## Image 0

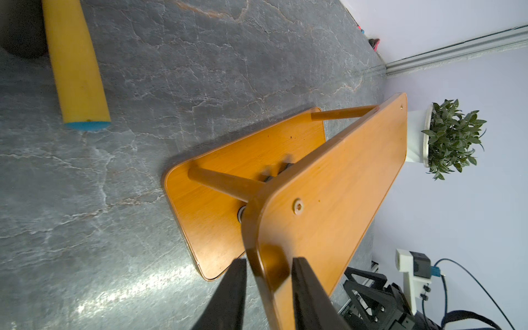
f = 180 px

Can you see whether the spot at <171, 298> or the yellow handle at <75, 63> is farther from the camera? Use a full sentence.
Of the spot at <171, 298> and the yellow handle at <75, 63>, the more remote from the camera is the spot at <171, 298>.

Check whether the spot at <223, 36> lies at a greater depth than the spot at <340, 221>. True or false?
true

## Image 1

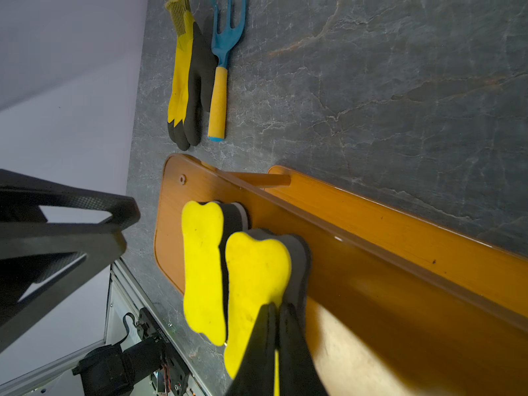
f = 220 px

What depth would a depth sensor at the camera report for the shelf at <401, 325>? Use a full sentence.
The camera sees the shelf at <401, 325> at a depth of 3.2 inches.

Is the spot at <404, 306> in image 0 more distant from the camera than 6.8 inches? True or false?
true

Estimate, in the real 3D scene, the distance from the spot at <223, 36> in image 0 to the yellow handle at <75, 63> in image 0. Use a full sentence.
A string stretched from the spot at <223, 36> in image 0 to the yellow handle at <75, 63> in image 0 would measure 5.7 inches.

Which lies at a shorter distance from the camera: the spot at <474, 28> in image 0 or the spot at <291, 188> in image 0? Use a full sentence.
When the spot at <474, 28> in image 0 and the spot at <291, 188> in image 0 are compared by distance to the camera, the closer is the spot at <291, 188> in image 0.

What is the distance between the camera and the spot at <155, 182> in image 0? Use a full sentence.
The spot at <155, 182> in image 0 sits 7.0 inches from the camera.

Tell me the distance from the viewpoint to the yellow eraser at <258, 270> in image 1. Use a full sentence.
The picture puts the yellow eraser at <258, 270> in image 1 at a depth of 3.8 inches.

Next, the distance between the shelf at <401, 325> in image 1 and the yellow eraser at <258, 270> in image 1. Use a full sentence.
distance from the shelf at <401, 325> in image 1 to the yellow eraser at <258, 270> in image 1 is roughly 2.3 inches

